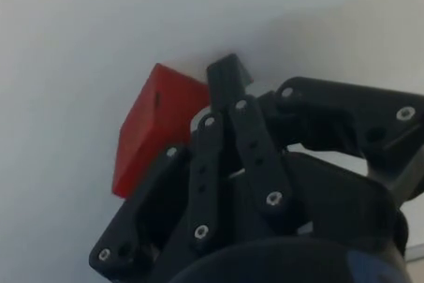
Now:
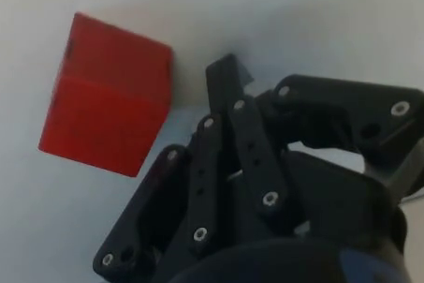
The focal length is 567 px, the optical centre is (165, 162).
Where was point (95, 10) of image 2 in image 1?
[174, 65]
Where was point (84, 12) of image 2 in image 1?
[164, 66]
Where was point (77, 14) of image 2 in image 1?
[157, 67]
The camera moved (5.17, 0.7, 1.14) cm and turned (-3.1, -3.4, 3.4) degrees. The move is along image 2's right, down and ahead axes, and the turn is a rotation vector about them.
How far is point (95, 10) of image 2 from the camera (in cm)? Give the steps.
Same point in image 1: (174, 65)
Lens distortion: small
Without the rotation = (174, 65) rotated by (3.1, 3.4, -3.4) degrees = (201, 31)
Shift in x = 201 - 95 = 106 px
Pixels from centre = 201 - 165 = 36 px
Depth = (focal length · move right - pixels from centre · move ahead) / shift = (567 · 5.17 - 36 · 1.14) / 106 = (2931.39 - 41.04) / 106 = 2890.35 / 106 = 27.3 cm
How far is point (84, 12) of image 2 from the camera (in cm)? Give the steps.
Same point in image 1: (164, 66)
Lens distortion: small
Without the rotation = (164, 66) rotated by (3.1, 3.4, -3.4) degrees = (191, 33)
Shift in x = 191 - 84 = 107 px
Pixels from centre = 191 - 165 = 26 px
Depth = (focal length · move right - pixels from centre · move ahead) / shift = (567 · 5.17 - 26 · 1.14) / 107 = (2931.39 - 29.64) / 107 = 2901.75 / 107 = 27.1 cm
